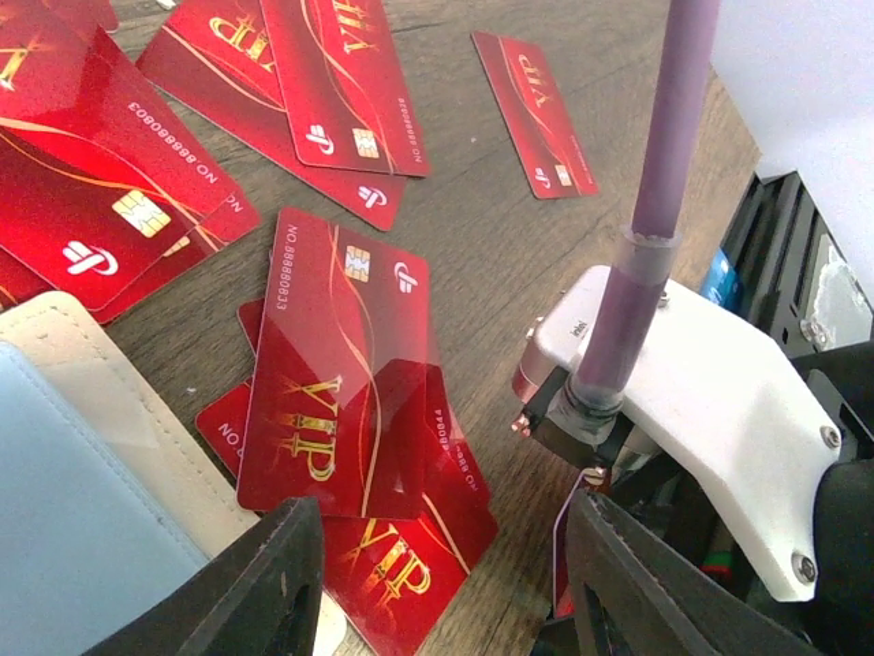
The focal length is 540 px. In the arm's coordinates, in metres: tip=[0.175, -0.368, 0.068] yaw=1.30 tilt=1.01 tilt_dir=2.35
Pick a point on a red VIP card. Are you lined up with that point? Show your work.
Red VIP card: pixel (335, 431)
Where the gripper would land, going straight down: (310, 536)
Offset right in the image: about 0.004 m
Offset up in the image: about 0.027 m
Image right, in the arm's axes = (cos(yaw), sin(yaw)) = (cos(1.30), sin(1.30)) = (0.267, 0.964)
Image up, in the arm's axes = (-sin(yaw), cos(yaw)) = (-0.964, 0.267)
Move = offset right * image right + offset up * image up = 0.004 * (0.267, 0.964) + 0.027 * (-0.964, 0.267) = (-0.025, 0.011) m
Target = tip + move = (0.175, -0.368) + (-0.025, 0.011) = (0.150, -0.357) m
Length of the move = sqrt((-0.025)^2 + 0.011^2) = 0.027 m
Lined up (within 0.02 m)? 0.027 >= 0.02, so no
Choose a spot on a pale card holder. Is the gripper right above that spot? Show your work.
Pale card holder: pixel (52, 328)
Where the gripper would land, going straight down: (310, 536)
Offset right in the image: about -0.064 m
Offset up in the image: about 0.040 m
Image right, in the arm's axes = (cos(yaw), sin(yaw)) = (cos(1.30), sin(1.30)) = (0.267, 0.964)
Image up, in the arm's axes = (-sin(yaw), cos(yaw)) = (-0.964, 0.267)
Move = offset right * image right + offset up * image up = -0.064 * (0.267, 0.964) + 0.040 * (-0.964, 0.267) = (-0.056, -0.051) m
Target = tip + move = (0.175, -0.368) + (-0.056, -0.051) = (0.119, -0.419) m
Length of the move = sqrt((-0.056)^2 + (-0.051)^2) = 0.076 m
Lined up (within 0.02 m)? 0.076 >= 0.02, so no
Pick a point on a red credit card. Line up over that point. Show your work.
Red credit card: pixel (516, 67)
Where the gripper would land, going straight down: (310, 536)
Offset right in the image: about 0.086 m
Offset up in the image: about 0.215 m
Image right, in the arm's axes = (cos(yaw), sin(yaw)) = (cos(1.30), sin(1.30)) = (0.267, 0.964)
Image up, in the arm's axes = (-sin(yaw), cos(yaw)) = (-0.964, 0.267)
Move = offset right * image right + offset up * image up = 0.086 * (0.267, 0.964) + 0.215 * (-0.964, 0.267) = (-0.184, 0.140) m
Target = tip + move = (0.175, -0.368) + (-0.184, 0.140) = (-0.009, -0.228) m
Length of the move = sqrt((-0.184)^2 + 0.140^2) = 0.231 m
Lined up to begin with (within 0.02 m)? 0.231 >= 0.02, so no
